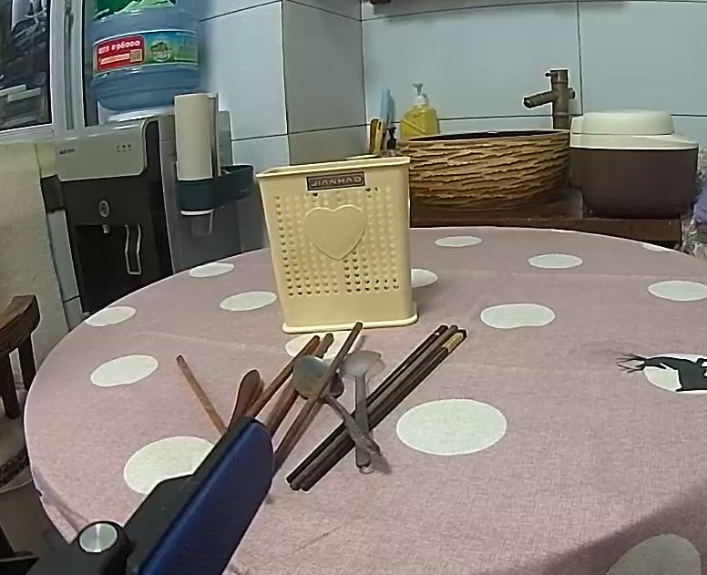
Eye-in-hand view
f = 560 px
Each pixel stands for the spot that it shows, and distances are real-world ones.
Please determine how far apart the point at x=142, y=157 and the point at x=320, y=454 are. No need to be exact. About 856 mm.
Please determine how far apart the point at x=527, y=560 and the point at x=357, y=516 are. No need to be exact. About 92 mm.
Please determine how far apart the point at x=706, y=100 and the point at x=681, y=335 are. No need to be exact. About 1033 mm.
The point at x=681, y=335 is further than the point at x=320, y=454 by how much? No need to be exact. About 84 mm.
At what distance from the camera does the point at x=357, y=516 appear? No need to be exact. About 280 mm.
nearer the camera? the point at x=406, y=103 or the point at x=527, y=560 The point at x=527, y=560.
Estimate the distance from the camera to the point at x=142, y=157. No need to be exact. About 1014 mm.
